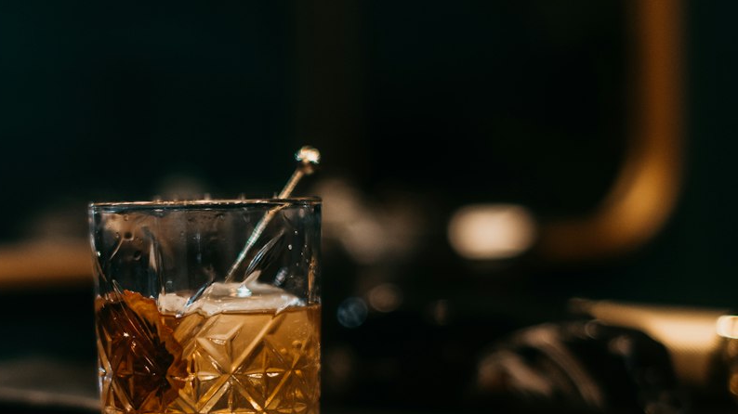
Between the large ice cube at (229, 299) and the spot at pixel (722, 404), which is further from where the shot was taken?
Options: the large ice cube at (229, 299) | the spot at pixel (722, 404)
the spot at pixel (722, 404)
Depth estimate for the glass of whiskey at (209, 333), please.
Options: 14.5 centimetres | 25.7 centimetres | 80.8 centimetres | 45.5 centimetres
80.8 centimetres
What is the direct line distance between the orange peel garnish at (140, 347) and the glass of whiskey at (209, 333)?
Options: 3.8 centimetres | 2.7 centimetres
2.7 centimetres
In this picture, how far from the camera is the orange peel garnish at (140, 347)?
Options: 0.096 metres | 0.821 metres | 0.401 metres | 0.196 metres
0.821 metres
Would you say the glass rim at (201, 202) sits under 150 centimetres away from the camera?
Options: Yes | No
Yes
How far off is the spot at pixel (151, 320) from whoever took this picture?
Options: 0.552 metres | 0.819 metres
0.819 metres
